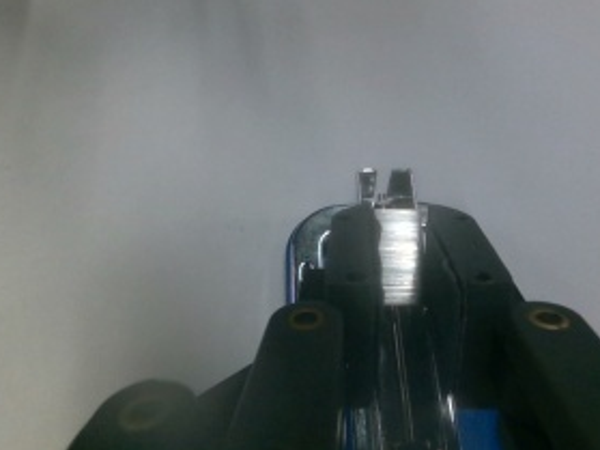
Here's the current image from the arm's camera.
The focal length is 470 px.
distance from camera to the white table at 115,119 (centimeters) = 19.1
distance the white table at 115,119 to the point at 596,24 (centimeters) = 21.4
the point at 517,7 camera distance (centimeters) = 20.6
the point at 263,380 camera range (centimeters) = 6.0
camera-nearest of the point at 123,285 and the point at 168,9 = point at 123,285
